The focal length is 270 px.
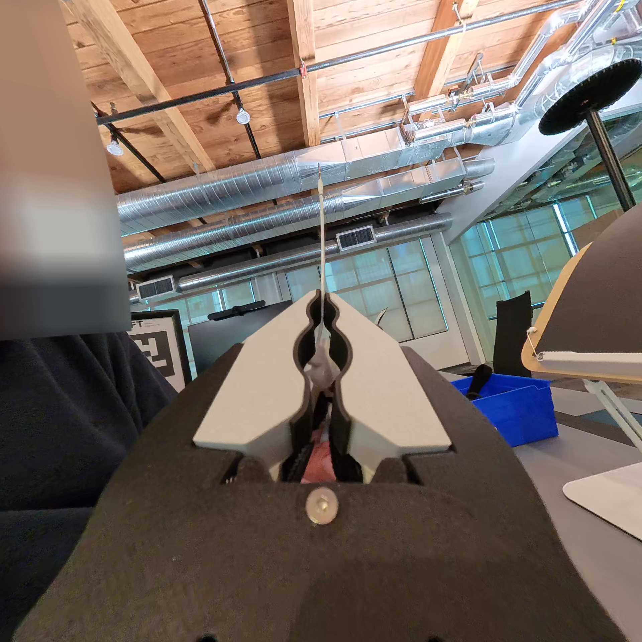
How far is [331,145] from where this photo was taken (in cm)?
287.2

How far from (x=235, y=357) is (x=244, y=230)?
3.870 meters

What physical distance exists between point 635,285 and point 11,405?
25.44 inches

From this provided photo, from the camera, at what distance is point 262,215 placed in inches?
140.46

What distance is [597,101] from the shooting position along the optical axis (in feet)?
4.681

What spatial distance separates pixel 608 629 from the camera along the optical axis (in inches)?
1.58

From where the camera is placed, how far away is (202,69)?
7.379 ft

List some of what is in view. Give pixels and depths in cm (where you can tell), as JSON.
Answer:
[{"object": "wire", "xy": [323, 243]}, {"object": "blue plastic bin", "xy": [514, 417], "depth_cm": 50.1}]

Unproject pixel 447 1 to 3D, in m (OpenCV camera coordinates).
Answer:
(0.995, -2.507, 2.111)

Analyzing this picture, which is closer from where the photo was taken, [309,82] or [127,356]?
[127,356]

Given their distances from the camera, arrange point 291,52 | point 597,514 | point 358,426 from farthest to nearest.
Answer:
point 291,52
point 597,514
point 358,426

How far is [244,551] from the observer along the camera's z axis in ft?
0.144

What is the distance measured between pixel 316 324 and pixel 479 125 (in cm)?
375.4

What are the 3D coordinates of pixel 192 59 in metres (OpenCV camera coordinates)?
(-1.032, -2.102, 2.161)

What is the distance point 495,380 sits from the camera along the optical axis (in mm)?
665

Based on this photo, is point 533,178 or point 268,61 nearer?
point 268,61

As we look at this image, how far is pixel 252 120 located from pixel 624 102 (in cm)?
350.3

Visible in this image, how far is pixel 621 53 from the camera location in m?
2.121
